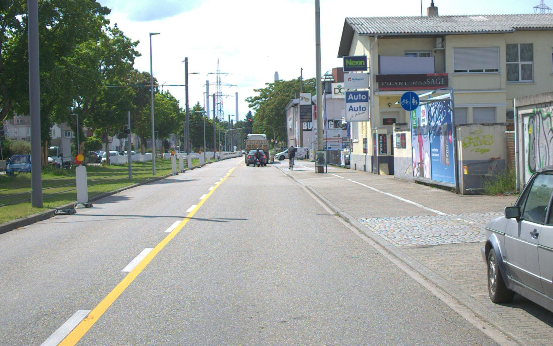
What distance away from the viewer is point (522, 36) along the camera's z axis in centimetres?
5206

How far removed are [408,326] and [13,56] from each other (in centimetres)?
4921

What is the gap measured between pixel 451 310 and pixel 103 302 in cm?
342

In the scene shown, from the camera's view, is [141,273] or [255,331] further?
[141,273]

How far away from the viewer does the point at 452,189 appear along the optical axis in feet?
96.3

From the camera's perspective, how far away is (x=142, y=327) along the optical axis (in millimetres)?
8519

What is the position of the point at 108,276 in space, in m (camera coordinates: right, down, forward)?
(-1.96, 1.25, 11.62)

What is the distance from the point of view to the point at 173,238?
1630 centimetres

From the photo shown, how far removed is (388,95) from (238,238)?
36081 mm

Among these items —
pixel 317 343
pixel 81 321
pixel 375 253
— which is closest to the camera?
pixel 317 343

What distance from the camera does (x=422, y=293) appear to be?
1060 centimetres

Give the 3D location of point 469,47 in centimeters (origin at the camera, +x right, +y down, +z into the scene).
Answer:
(1007, -629, 5104)

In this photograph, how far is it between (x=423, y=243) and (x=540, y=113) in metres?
12.2

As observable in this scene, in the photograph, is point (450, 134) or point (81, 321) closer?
point (81, 321)

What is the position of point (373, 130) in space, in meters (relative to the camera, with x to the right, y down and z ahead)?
(5.42, -2.15, 54.29)

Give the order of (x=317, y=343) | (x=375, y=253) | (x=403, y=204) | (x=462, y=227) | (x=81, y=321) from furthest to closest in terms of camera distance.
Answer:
(x=403, y=204), (x=462, y=227), (x=375, y=253), (x=81, y=321), (x=317, y=343)

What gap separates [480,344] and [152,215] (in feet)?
49.2

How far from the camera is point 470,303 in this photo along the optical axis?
9967mm

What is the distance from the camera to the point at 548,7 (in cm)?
5672

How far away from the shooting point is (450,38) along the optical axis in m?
51.3

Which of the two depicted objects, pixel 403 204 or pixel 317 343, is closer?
pixel 317 343

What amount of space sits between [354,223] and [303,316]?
11.1 m

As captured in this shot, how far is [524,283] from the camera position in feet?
30.1
